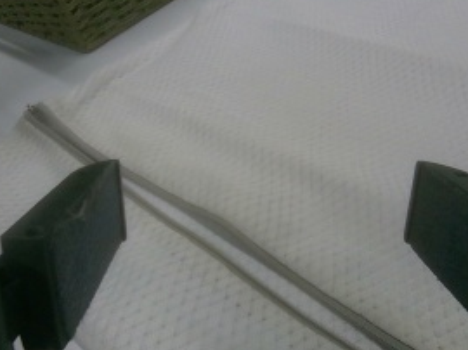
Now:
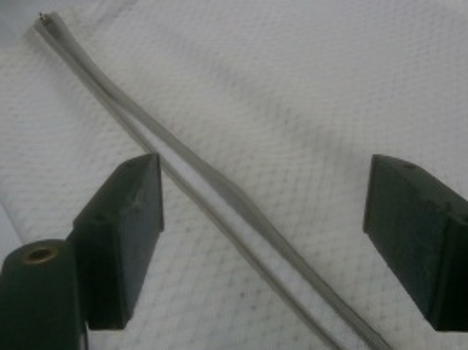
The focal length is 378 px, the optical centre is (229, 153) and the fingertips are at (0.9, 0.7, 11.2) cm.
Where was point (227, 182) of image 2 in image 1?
[212, 216]
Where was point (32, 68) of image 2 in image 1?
[26, 152]
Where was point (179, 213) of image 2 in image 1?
[172, 248]
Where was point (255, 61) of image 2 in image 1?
[220, 113]
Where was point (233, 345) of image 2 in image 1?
[235, 347]
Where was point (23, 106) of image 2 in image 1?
[22, 185]
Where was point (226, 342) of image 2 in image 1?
[230, 347]
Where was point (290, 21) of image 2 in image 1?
[244, 75]
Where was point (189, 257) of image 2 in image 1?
[187, 282]
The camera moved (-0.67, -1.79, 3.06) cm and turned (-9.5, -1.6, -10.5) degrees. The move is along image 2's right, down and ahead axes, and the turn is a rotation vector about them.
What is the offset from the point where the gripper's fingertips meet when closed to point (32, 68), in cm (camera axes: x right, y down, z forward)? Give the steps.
Same point in image 1: (26, 152)
Lens distortion: small
With the camera's turn undone = (26, 152) rotated by (9.5, 1.6, 10.5) degrees = (44, 53)
Disparity in y = 53 - 68 = -15 px
Pixels from centre = 53 - 153 = -100 px
Depth = (focal length · move down - pixels from centre · move ahead) / disparity = (378 · (-1.79) - (-100) · 3.06) / (-15) = (-676.62 - (-306)) / (-15) = -370.62 / (-15) = 24.7 cm
Right of the camera = (x - centre x) · depth / focal length = (32 - 229) · 24.7 / 378 = -12.9 cm
Down from the camera = (y - centre y) · depth / focal length = (68 - 153) · 24.7 / 378 = -5.6 cm
Offset = (right, down, depth) - fingertips = (-12.9, -5.6, 24.7) - (0.9, 0.7, 11.2) = (-13.8, -6.3, 13.5) cm
Would closing now pinch that exact spot? no
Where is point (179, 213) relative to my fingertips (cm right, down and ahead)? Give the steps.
Same point in image 1: (172, 248)
Lens distortion: small
With the camera's turn undone = (172, 248) rotated by (9.5, 1.6, 10.5) degrees = (174, 173)
Disparity in y = 173 - 213 = -40 px
Pixels from centre = 173 - 153 = 20 px
Depth = (focal length · move down - pixels from centre · move ahead) / disparity = (378 · (-1.79) - 20 · 3.06) / (-40) = (-676.62 - 61.2) / (-40) = -737.82 / (-40) = 18.4 cm
Right of the camera = (x - centre x) · depth / focal length = (179 - 229) · 18.4 / 378 = -2.4 cm
Down from the camera = (y - centre y) · depth / focal length = (213 - 153) · 18.4 / 378 = 2.9 cm
Offset = (right, down, depth) - fingertips = (-2.4, 2.9, 18.4) - (0.9, 0.7, 11.2) = (-3.3, 2.2, 7.2) cm
Would closing now pinch that exact spot? no
